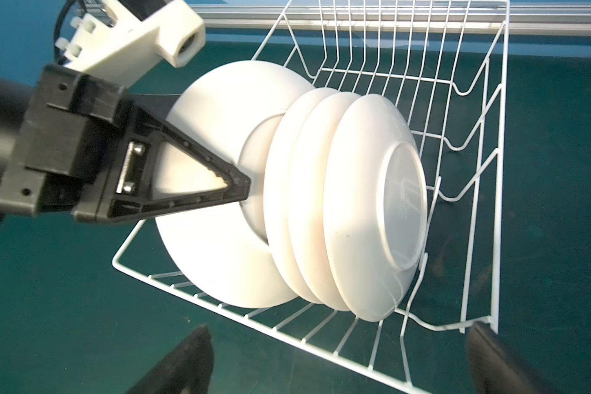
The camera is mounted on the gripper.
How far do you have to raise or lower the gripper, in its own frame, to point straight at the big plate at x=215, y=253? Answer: 45 mm down
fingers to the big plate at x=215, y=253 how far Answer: around 131 mm
